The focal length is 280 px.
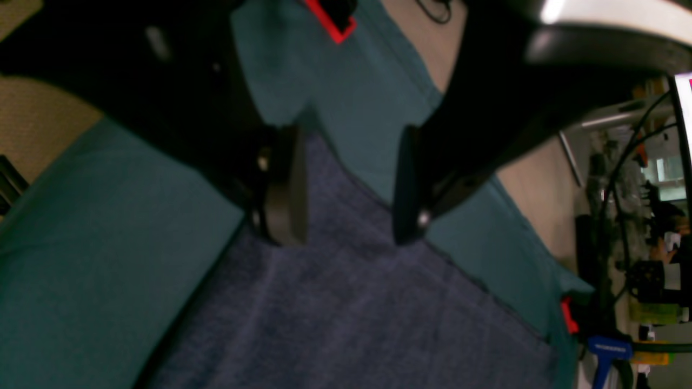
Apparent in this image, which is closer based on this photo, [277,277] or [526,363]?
[277,277]

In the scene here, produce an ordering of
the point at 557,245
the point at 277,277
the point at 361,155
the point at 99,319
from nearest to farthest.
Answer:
1. the point at 99,319
2. the point at 277,277
3. the point at 361,155
4. the point at 557,245

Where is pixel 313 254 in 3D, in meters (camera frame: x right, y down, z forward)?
(-0.024, 0.045, 0.200)

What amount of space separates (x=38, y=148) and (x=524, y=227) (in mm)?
1048

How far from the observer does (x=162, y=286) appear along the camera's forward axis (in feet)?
0.476

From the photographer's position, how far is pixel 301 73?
0.704ft

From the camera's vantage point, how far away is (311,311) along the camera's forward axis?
194mm

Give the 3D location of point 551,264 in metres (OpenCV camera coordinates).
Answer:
(0.360, 0.125, 0.509)

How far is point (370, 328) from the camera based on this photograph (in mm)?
227

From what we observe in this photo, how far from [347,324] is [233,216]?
0.390 feet

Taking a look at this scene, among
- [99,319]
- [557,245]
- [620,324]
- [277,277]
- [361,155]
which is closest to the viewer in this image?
[99,319]

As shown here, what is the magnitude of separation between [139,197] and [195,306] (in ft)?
0.205

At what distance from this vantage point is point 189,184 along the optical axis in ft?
0.519

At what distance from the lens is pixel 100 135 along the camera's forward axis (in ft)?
0.453

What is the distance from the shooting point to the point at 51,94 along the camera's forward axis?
2.266 ft

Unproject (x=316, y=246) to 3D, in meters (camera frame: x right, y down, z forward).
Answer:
(-0.022, 0.040, 0.203)

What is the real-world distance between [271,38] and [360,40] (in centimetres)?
9.6

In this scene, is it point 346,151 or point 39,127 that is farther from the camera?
point 39,127

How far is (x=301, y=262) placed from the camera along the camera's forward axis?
0.193 m

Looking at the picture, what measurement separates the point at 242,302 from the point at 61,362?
77 mm

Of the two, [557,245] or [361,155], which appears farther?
[557,245]

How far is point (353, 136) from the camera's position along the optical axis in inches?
9.53

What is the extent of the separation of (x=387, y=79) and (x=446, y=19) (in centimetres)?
17.0
